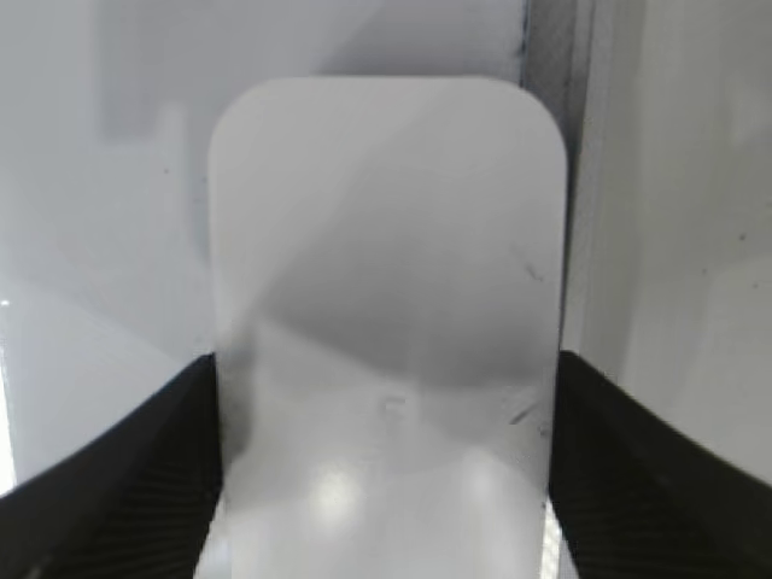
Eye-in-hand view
<question>Is the eraser at (x=387, y=326) at a distance of less than 2 inches from the tips of the gripper fingers? Yes or no?</question>
<answer>Yes</answer>
